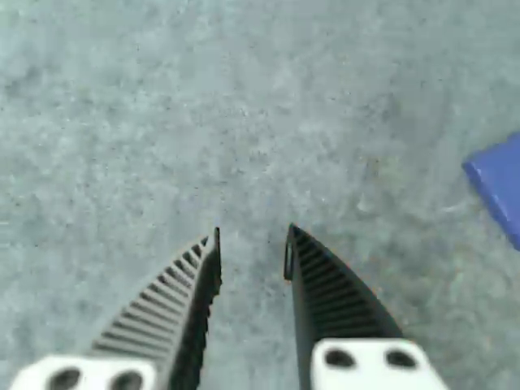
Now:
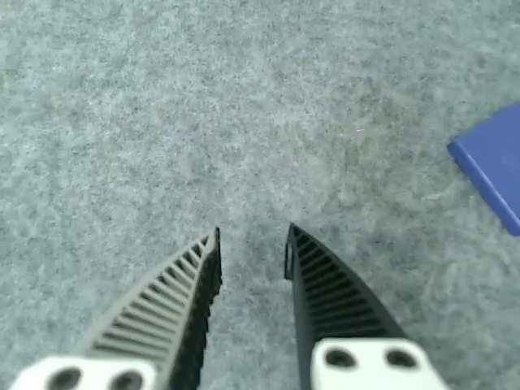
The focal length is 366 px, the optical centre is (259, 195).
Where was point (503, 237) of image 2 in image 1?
[508, 252]
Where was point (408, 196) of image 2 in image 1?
[422, 207]
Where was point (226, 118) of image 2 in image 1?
[254, 123]
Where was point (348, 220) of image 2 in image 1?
[364, 228]
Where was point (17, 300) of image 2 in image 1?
[53, 285]
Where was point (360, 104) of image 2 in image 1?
[382, 117]
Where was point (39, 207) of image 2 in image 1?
[75, 199]
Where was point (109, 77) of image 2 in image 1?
[143, 77]
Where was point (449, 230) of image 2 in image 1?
[459, 242]
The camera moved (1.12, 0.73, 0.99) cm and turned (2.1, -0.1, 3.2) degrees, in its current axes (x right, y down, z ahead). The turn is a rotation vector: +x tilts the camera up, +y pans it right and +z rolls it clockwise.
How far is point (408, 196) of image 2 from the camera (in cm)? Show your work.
Match in image 1: (422, 207)
Lens distortion: small
With the camera's turn undone = (422, 207) rotated by (-2.1, 0.1, -3.2) degrees = (424, 211)
Shift in x = 424 - 408 = 16 px
Pixels from centre = 424 - 259 = 165 px
Depth = (focal length × move right - pixels from centre × move ahead) / shift = (366 × 1.12 - 165 × 0.99) / 16 = (409.92 - 163.35) / 16 = 246.57 / 16 = 15.4 cm
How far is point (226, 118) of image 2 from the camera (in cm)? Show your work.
Match in image 1: (254, 123)
Lens distortion: small
With the camera's turn undone = (254, 123) rotated by (-2.1, 0.1, -3.2) degrees = (251, 137)
Shift in x = 251 - 226 = 25 px
Pixels from centre = 251 - 259 = -8 px
Depth = (focal length × move right - pixels from centre × move ahead) / shift = (366 × 1.12 - (-8) × 0.99) / 25 = (409.92 - (-7.92)) / 25 = 417.84 / 25 = 16.7 cm
